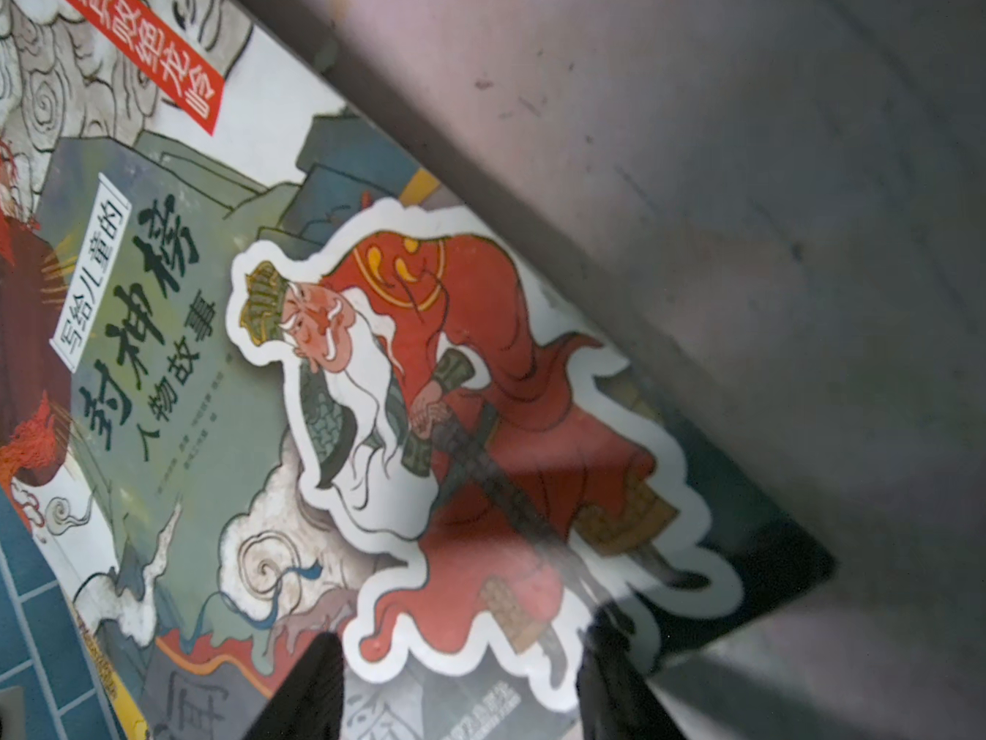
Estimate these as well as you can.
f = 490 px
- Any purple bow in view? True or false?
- False.
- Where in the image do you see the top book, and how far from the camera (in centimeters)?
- (271, 369), 11 centimeters
